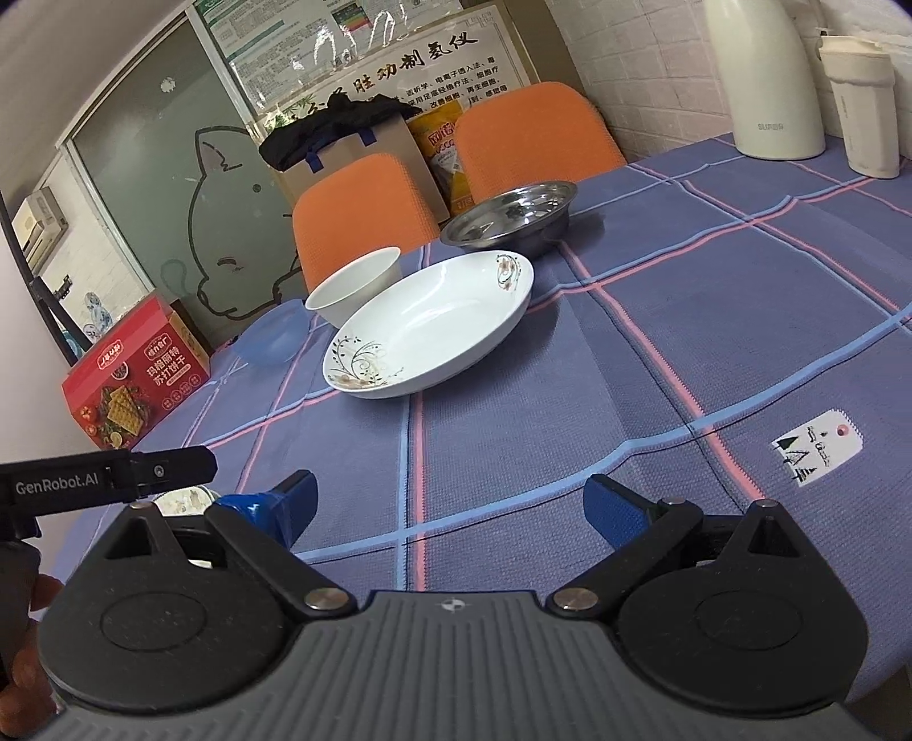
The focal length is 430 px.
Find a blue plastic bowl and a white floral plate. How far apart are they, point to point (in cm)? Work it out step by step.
Blue plastic bowl: at (274, 337), depth ≈ 44.3 cm
White floral plate: at (428, 325), depth ≈ 35.8 cm
Gap across the image ≈ 17.8 cm
Depth gap = 44.3 − 35.8 = 8.5 cm
Total distance = √(gap across the image² + depth gap²) = √(17.8² + 8.5²) = 19.7 cm
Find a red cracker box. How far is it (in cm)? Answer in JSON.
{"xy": [134, 379], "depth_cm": 49.1}
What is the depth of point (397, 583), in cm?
17.6
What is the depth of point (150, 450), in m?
0.458
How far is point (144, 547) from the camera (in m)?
0.068
